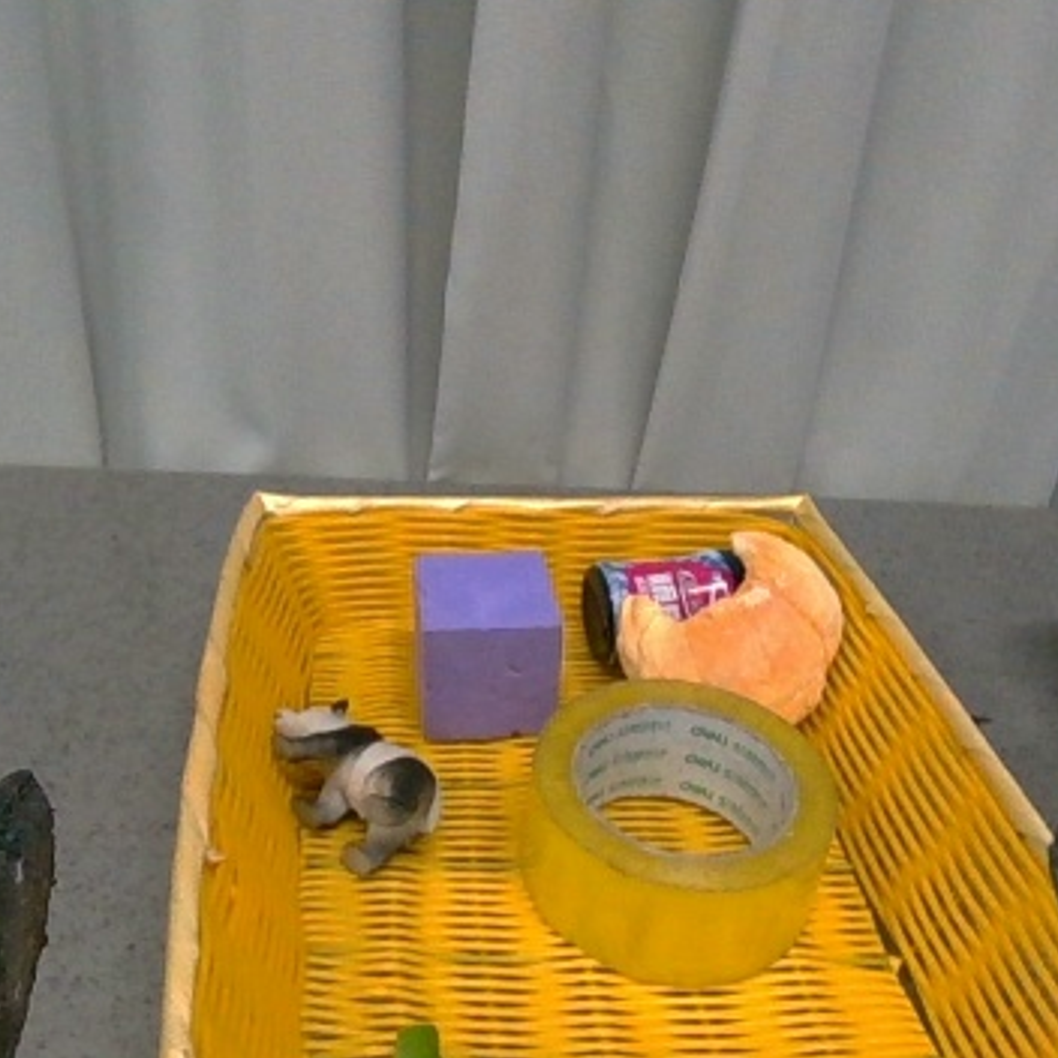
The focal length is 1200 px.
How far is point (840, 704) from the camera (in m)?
0.513
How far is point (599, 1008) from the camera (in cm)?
40.9
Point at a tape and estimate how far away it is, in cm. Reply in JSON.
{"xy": [677, 918], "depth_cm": 39.7}
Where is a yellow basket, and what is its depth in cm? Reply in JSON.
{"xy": [924, 1038], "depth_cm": 40.1}
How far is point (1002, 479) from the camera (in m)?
0.736
